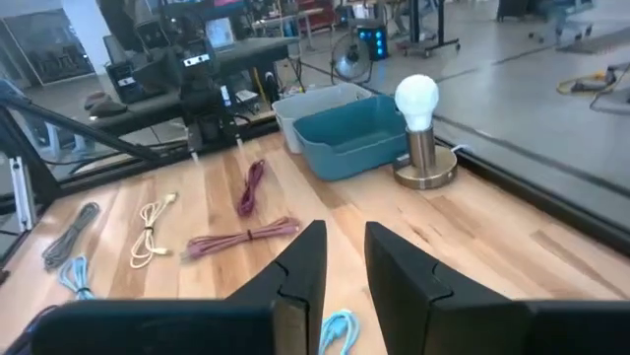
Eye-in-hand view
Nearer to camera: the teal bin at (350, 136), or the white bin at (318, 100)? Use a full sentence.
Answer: Comparing the teal bin at (350, 136) with the white bin at (318, 100), the nearer to the camera is the teal bin.
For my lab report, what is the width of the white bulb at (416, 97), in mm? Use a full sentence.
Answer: In reality, the white bulb at (416, 97) is 54 mm wide.
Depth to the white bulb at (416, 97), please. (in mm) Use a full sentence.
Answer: Looking through the camera, the white bulb at (416, 97) is about 429 mm away.
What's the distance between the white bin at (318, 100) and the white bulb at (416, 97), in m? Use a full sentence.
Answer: The distance from the white bin at (318, 100) to the white bulb at (416, 97) is 0.345 m.
